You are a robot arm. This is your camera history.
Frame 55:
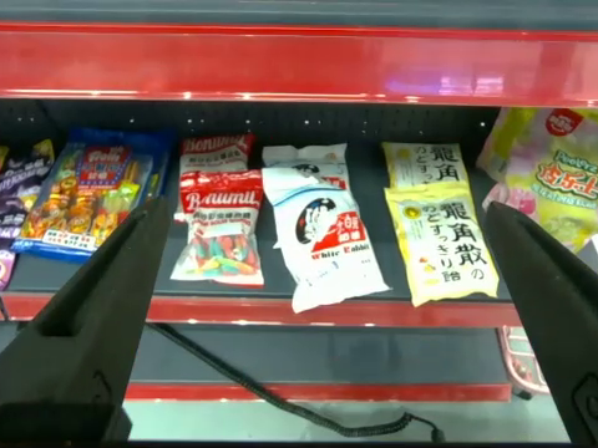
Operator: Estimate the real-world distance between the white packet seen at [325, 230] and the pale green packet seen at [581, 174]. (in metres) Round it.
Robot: 0.32
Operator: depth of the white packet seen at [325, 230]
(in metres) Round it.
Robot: 0.56
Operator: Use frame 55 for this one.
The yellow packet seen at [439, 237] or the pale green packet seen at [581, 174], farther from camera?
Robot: yellow packet
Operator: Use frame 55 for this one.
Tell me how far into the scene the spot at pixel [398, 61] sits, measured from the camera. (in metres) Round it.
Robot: 0.22
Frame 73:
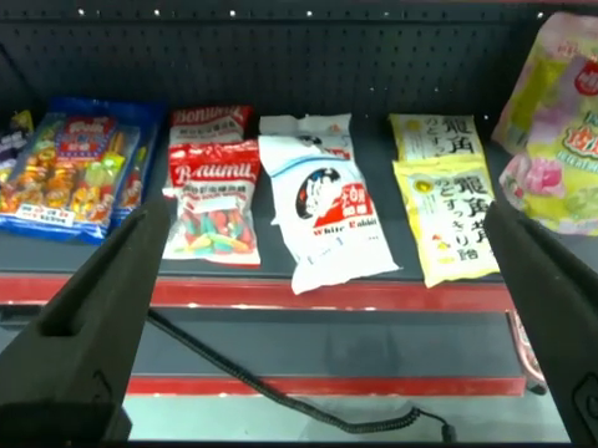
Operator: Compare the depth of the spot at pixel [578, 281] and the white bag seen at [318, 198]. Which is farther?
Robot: white bag seen at [318, 198]
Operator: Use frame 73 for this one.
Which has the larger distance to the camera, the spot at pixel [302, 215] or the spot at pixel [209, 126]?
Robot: spot at pixel [209, 126]
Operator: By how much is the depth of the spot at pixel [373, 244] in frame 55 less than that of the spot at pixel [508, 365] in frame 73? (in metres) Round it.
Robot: 0.20
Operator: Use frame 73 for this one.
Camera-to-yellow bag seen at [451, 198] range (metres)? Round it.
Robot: 0.54
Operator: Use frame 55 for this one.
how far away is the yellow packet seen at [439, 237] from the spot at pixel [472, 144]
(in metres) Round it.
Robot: 0.21
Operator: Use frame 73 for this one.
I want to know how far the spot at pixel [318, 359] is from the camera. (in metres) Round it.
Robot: 0.82
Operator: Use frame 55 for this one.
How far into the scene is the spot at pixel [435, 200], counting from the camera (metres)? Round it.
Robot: 0.62
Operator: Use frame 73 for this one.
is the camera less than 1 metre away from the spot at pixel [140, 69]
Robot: Yes
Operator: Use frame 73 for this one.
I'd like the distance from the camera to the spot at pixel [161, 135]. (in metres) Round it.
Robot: 0.63
